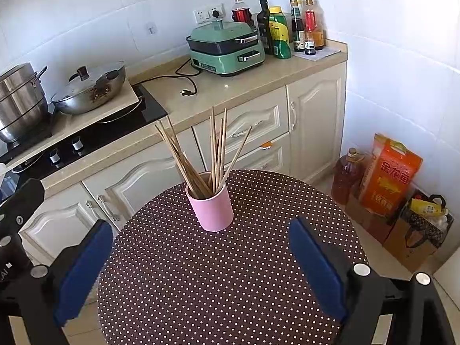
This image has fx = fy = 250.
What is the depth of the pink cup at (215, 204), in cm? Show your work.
Real size ≈ 7.7 cm
Edges: (193, 210), (230, 201)
Size in the image = √((230 − 193)² + (210 − 201)²) = 38 px
Distance = focal length × real size ÷ size in the image = 250 × 7.7 ÷ 38 = 50.7 cm
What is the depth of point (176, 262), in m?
0.482
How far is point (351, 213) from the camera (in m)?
1.123
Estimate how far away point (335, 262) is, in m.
0.079
